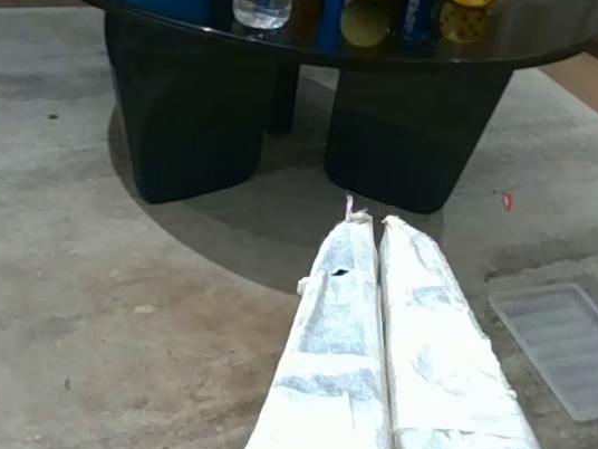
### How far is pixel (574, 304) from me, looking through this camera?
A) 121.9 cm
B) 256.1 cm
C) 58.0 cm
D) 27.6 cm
A

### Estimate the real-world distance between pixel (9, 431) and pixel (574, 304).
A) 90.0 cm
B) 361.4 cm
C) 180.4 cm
A

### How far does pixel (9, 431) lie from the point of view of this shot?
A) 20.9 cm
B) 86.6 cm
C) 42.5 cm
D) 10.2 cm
B

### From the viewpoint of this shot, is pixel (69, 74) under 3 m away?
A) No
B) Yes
B

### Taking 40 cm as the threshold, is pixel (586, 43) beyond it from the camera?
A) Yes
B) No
A

